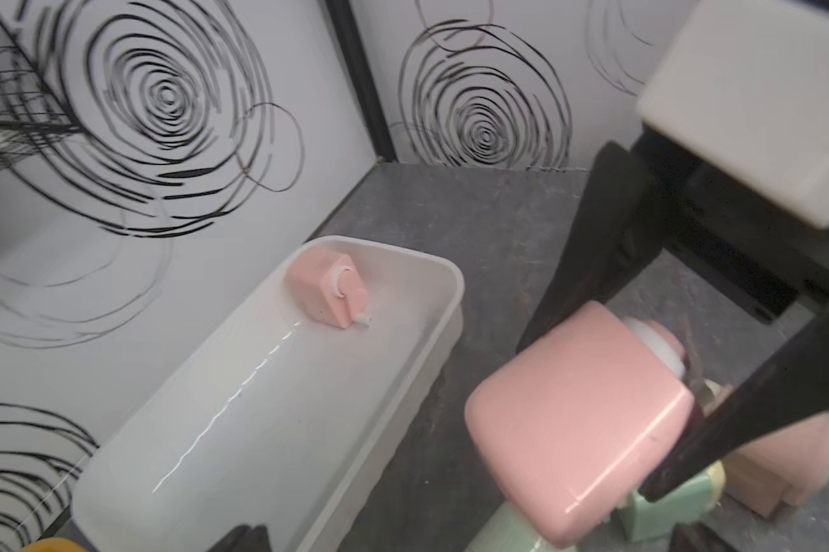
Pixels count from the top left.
Operator: What would the pink sharpener near (x=579, y=416) measure tip to tip, in cm?
Robot: approx. 7.3 cm
Operator: Depth reading at the pink sharpener near (x=579, y=416), in cm?
Robot: approx. 13.3 cm
